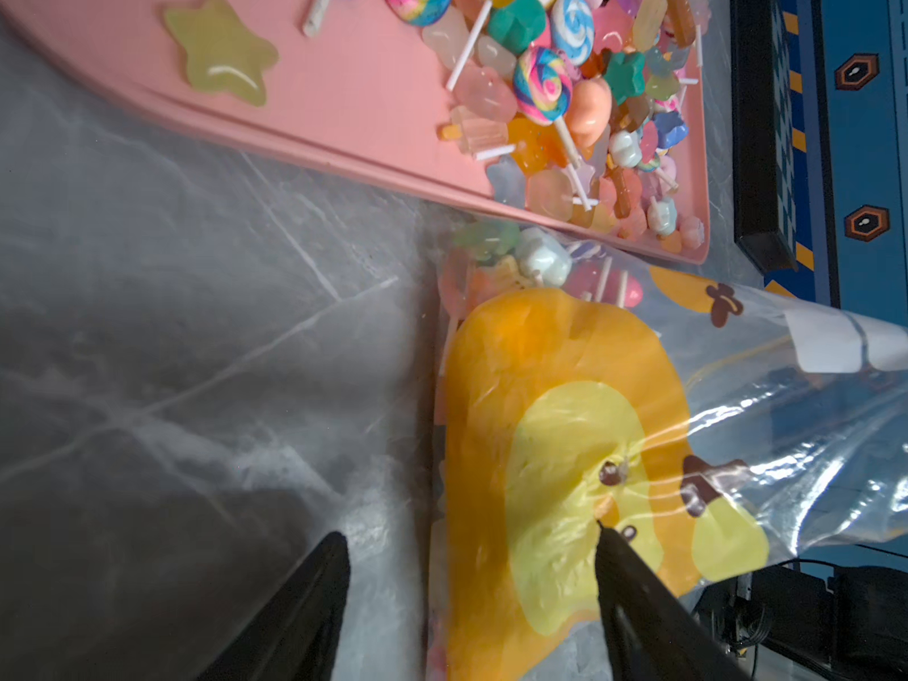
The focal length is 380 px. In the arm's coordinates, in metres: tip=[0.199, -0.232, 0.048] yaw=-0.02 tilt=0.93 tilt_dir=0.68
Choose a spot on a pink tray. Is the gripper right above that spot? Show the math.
Pink tray: at (359, 103)
Where the gripper would land: (399, 514)
Offset right in the image ≈ -0.018 m
Offset up in the image ≈ 0.115 m
Image right, in the arm's axes = (cos(yaw), sin(yaw)) = (cos(-0.02), sin(-0.02)) = (1.000, -0.020)
Image up, in the arm's axes = (-sin(yaw), cos(yaw)) = (0.020, 1.000)
Move = offset right · image right + offset up · image up = -0.018 · (1.000, -0.020) + 0.115 · (0.020, 1.000) = (-0.016, 0.115) m
New position = tip + move = (0.199, -0.232) + (-0.016, 0.115) = (0.183, -0.117) m
Distance to move = √((-0.016)² + 0.115²) = 0.116 m
Lined up (within 0.02 m)? 0.116 ≥ 0.02, so no
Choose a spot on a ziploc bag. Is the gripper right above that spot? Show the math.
Ziploc bag: at (696, 412)
Where the gripper would land: (399, 514)
Offset right in the image ≈ 0.064 m
Offset up in the image ≈ 0.028 m
Image right, in the arm's axes = (cos(yaw), sin(yaw)) = (cos(-0.02), sin(-0.02)) = (1.000, -0.020)
Image up, in the arm's axes = (-sin(yaw), cos(yaw)) = (0.020, 1.000)
Move = offset right · image right + offset up · image up = 0.064 · (1.000, -0.020) + 0.028 · (0.020, 1.000) = (0.065, 0.027) m
New position = tip + move = (0.199, -0.232) + (0.065, 0.027) = (0.264, -0.205) m
Distance to move = √(0.065² + 0.027²) = 0.070 m
Lined up (within 0.02 m)? 0.070 ≥ 0.02, so no
